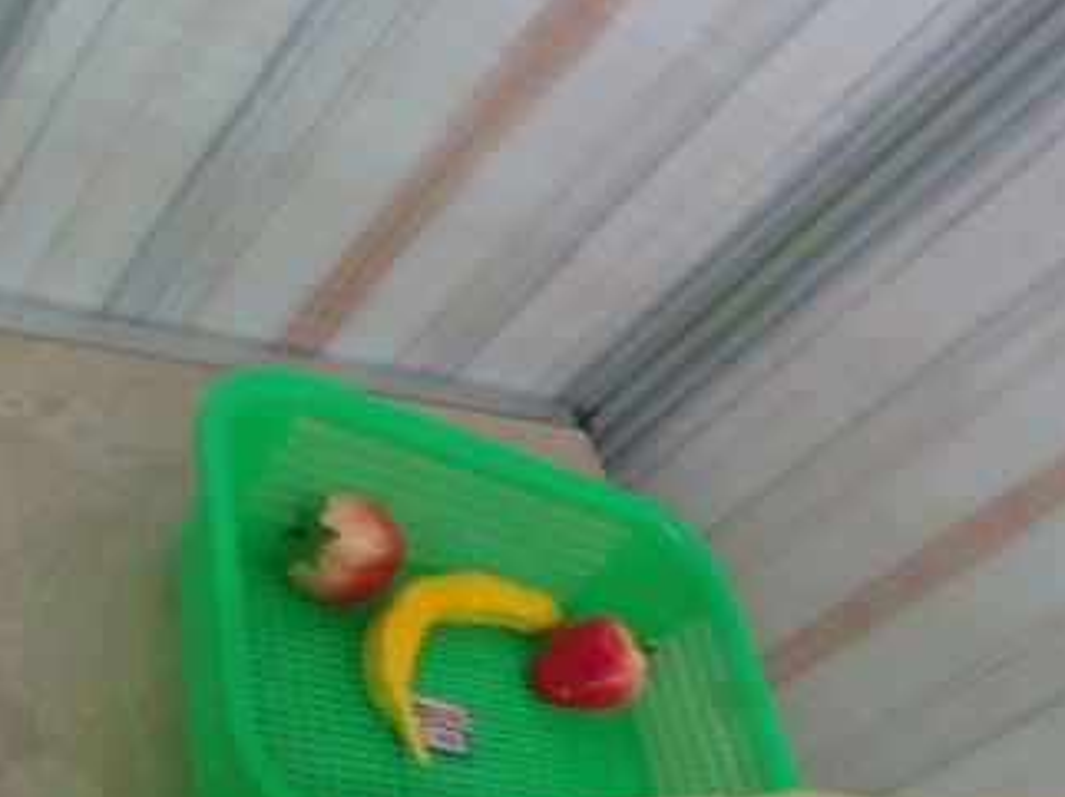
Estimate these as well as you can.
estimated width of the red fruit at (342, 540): 5.9 cm
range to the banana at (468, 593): 74.7 cm
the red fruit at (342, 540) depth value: 66.9 cm
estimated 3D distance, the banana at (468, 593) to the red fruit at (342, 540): 10.3 cm
